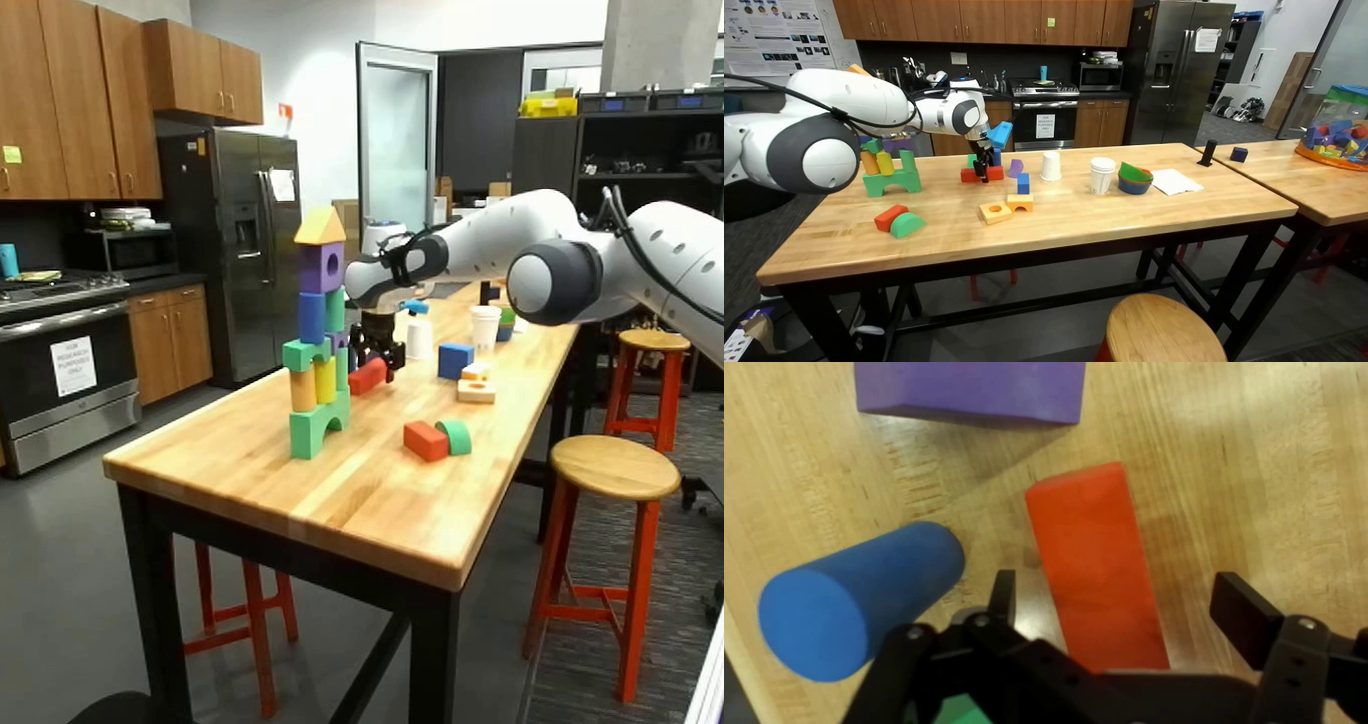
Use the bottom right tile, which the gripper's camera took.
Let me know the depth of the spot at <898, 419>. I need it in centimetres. Roughly 17.5 centimetres.
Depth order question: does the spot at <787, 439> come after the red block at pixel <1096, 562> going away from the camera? yes
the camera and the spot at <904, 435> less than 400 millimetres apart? yes
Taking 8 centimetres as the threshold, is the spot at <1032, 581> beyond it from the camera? yes
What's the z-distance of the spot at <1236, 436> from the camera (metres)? It's roughly 0.151 metres from the lens.
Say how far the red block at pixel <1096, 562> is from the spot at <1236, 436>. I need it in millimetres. They're about 80 millimetres apart.
